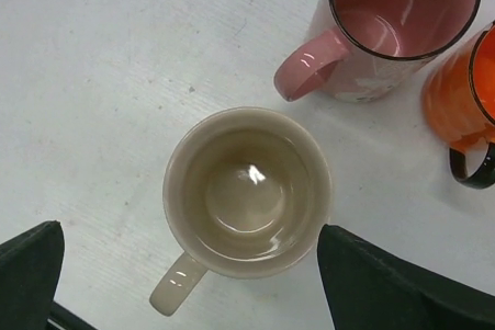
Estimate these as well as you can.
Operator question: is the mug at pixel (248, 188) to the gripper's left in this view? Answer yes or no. no
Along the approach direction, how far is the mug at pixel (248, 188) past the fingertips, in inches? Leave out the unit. 5.7
